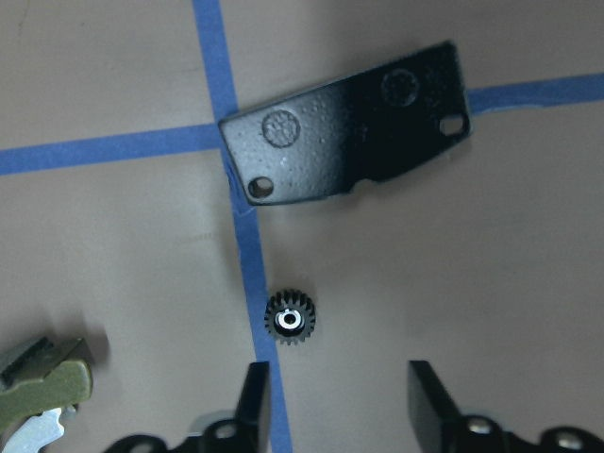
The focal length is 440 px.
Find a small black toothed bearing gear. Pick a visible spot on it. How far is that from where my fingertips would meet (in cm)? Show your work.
Where the fingertips would meet: pixel (338, 385), depth ≈ 16.0 cm
Small black toothed bearing gear: pixel (290, 316), depth ≈ 18.7 cm
Forward = object depth - fingertip depth = 18.7 - 16.0 = 2.7 cm
Right of the fingertips ≈ -1.9 cm
Down from the fingertips ≈ -2.0 cm
Straight-line distance = √(forward² + right² + down²) = √(2.7² + (-1.9)² + (-2.0)²) = 3.9 cm
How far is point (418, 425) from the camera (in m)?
0.143
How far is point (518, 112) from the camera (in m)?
0.169
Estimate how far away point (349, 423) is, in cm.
20.9
